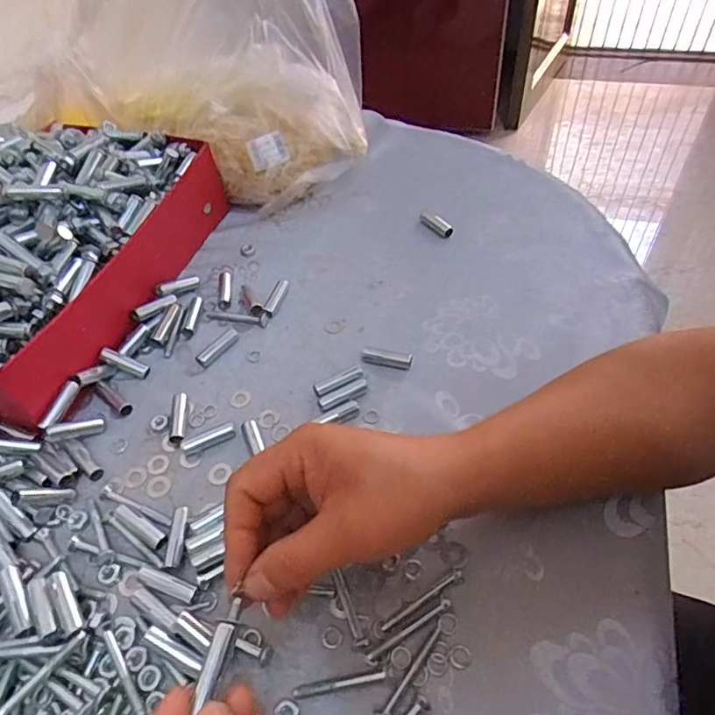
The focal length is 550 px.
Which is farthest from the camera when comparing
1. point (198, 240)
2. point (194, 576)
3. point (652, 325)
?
point (198, 240)

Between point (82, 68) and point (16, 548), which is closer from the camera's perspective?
point (16, 548)

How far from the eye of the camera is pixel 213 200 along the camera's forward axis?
555 millimetres

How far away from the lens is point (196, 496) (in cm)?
38.0

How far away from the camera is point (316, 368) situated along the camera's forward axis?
443 millimetres

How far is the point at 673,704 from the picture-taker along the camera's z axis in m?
0.29

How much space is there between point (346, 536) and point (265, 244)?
359mm

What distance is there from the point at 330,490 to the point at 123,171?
38.2 cm

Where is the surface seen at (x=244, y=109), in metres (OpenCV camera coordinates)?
(-0.114, -0.252, 0.555)

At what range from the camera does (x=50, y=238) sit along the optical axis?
0.41 meters

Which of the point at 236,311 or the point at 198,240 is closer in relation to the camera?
the point at 236,311

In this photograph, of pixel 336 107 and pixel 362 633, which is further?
pixel 336 107

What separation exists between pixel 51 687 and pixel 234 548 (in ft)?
0.45

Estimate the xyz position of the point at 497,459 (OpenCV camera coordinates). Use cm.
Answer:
(7.4, 5.4, 29.1)

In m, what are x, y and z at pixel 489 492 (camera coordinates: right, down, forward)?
(0.070, 0.071, 0.291)

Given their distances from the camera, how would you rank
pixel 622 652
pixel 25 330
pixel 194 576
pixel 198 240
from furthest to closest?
pixel 198 240
pixel 25 330
pixel 194 576
pixel 622 652

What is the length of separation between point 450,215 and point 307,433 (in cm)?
34.6

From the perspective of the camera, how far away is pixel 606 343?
447mm

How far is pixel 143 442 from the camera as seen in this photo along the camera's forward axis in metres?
0.41

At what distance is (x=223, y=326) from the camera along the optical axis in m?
0.48

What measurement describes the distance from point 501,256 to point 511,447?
273mm

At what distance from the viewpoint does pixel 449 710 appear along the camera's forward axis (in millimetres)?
290

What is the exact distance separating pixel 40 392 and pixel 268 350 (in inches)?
6.71
